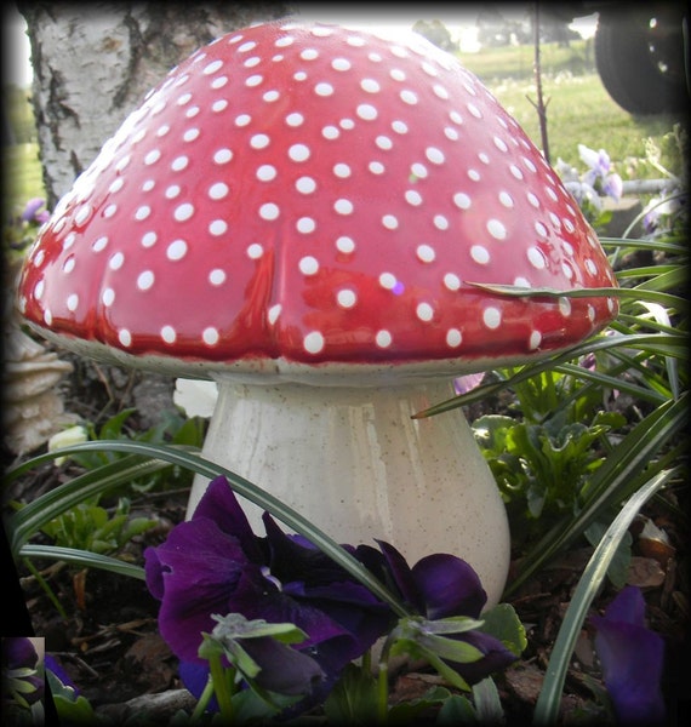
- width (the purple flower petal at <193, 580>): 0.028 m
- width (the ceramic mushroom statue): 0.186 m
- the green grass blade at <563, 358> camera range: 0.487 m
